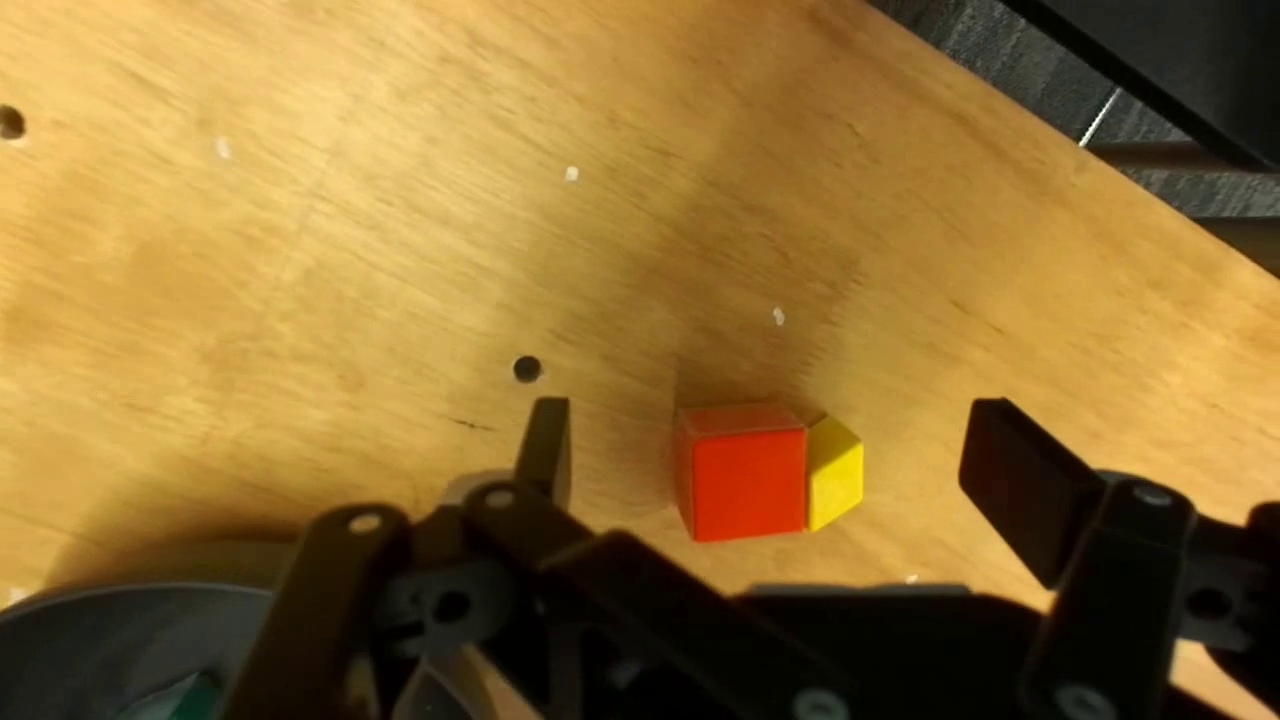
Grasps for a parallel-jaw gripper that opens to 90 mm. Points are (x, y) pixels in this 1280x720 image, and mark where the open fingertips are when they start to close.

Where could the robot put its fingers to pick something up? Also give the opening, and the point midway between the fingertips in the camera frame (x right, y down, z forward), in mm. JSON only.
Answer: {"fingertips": [[633, 461], [876, 450]], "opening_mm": 86, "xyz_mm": [39, 32, 252]}

